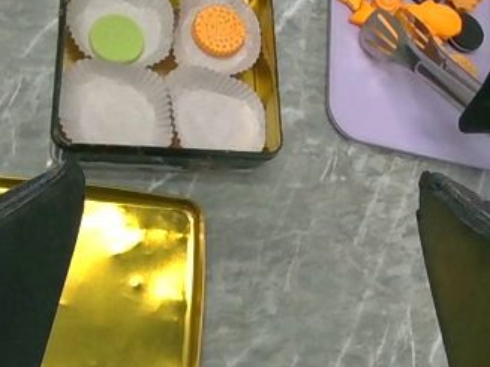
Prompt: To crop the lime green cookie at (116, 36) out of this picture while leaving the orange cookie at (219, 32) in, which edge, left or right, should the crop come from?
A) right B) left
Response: B)

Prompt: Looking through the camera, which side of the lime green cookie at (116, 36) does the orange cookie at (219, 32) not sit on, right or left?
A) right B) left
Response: B)

